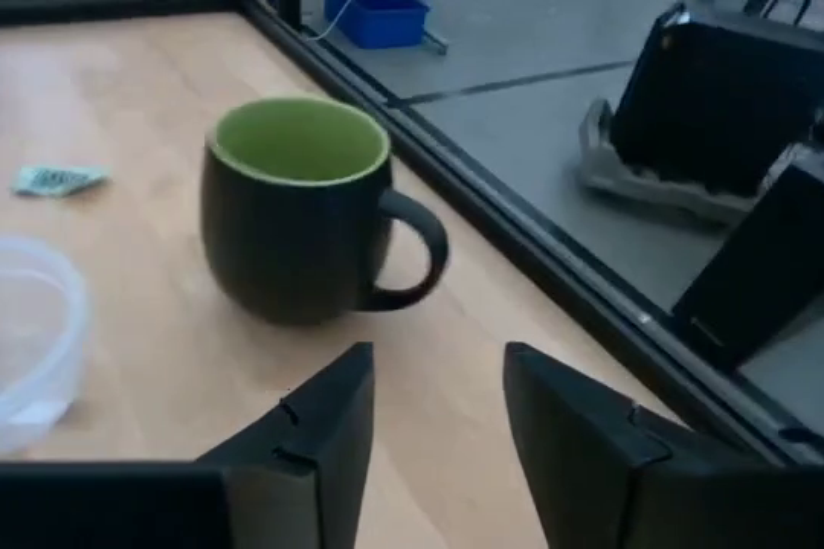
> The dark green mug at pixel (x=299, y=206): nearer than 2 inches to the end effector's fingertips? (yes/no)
No.
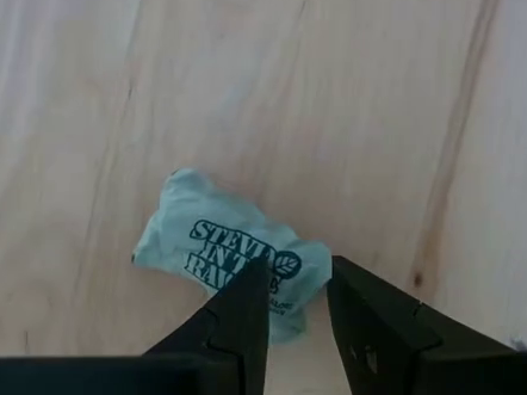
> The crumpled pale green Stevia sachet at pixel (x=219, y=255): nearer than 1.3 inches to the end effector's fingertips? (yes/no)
Yes.
